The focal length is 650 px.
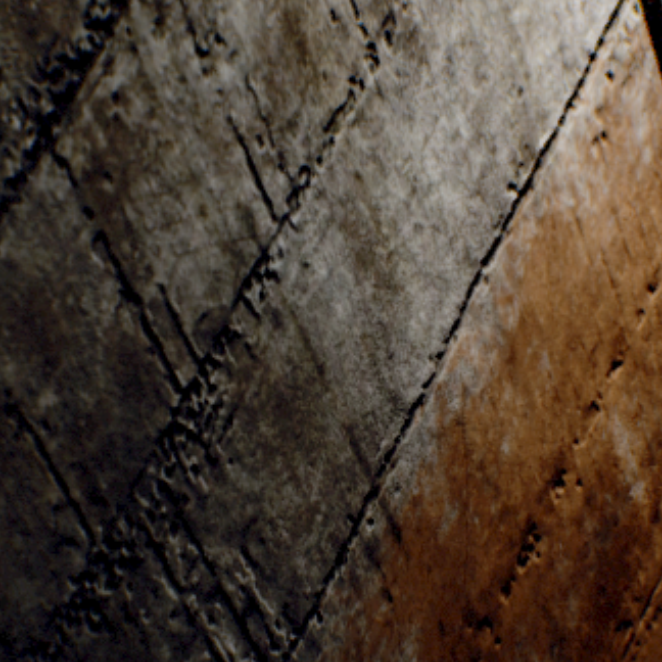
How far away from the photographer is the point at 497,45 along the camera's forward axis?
36.8 inches

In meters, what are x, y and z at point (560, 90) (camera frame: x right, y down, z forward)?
(0.33, -0.34, 0.97)

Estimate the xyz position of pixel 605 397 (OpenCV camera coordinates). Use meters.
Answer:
(0.43, 0.11, 1.00)

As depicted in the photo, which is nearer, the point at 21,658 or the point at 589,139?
the point at 21,658

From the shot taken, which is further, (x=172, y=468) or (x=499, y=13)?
(x=499, y=13)

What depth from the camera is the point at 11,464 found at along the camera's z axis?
73 cm

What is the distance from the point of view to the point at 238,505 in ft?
2.68

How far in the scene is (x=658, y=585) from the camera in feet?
3.40

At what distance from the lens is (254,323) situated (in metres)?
0.82

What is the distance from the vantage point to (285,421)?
84 centimetres

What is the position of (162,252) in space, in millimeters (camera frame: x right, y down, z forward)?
(-197, -88, 786)

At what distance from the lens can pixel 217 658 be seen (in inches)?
31.7

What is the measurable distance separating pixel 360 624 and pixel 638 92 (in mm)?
879

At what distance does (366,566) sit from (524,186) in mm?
578

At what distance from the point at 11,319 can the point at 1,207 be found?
12 centimetres

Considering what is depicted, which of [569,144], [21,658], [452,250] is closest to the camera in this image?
[21,658]

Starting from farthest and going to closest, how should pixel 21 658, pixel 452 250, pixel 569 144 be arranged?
pixel 569 144, pixel 452 250, pixel 21 658

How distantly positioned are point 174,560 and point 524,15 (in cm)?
87

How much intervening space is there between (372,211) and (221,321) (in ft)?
0.81

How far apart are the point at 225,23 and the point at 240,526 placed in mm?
606

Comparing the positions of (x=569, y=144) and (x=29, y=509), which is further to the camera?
(x=569, y=144)

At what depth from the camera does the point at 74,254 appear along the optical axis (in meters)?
0.75

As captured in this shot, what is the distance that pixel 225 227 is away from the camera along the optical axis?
2.67ft
